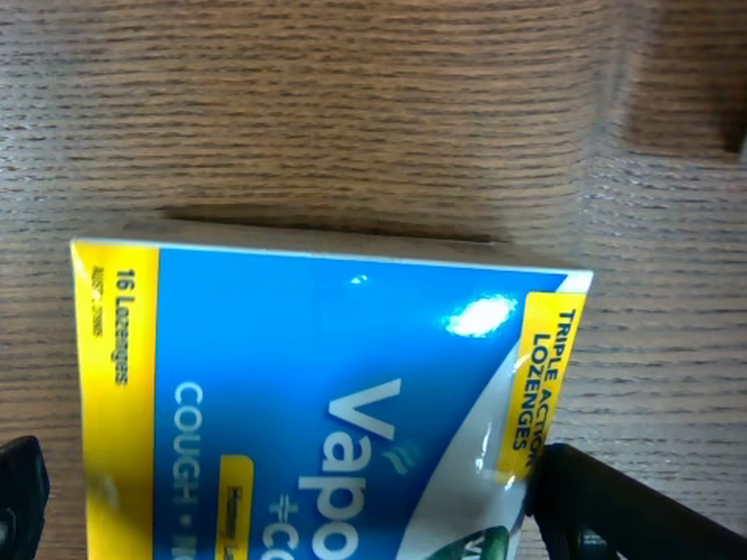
Q1. How far sideways must you move the gripper to be aligned with the blue-and-yellow lozenge box at column 324, row 367? Measure in centimeters.
A1. Right by 0.4 cm.

